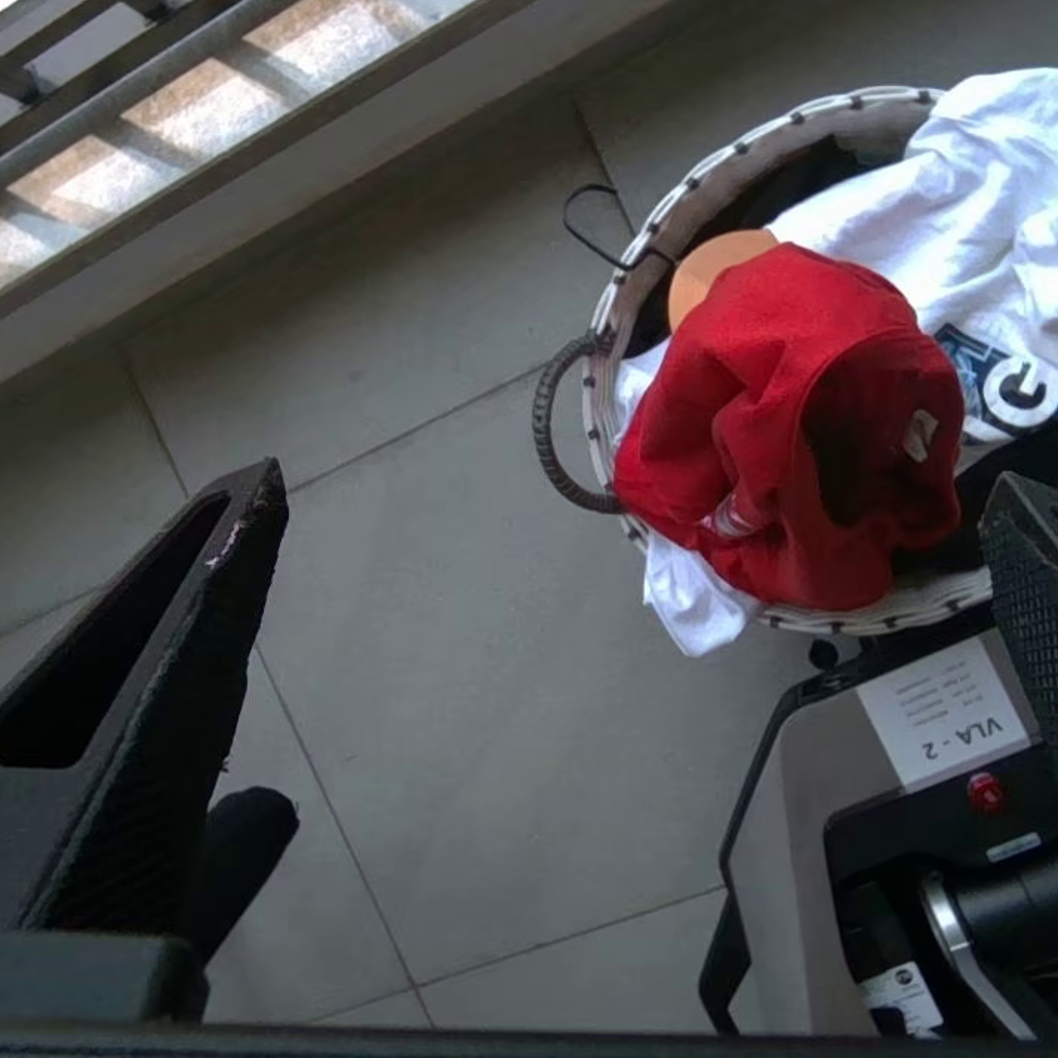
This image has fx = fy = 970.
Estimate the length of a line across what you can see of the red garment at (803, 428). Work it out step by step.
Actual span ≈ 22.5 cm
Endpoints: (676, 335), (947, 534)
Span in pixels = √((947 − 676)² + (534 − 335)²) = 336 px
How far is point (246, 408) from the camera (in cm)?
112.1
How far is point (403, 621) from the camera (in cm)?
113.8
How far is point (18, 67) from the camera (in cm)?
75.2
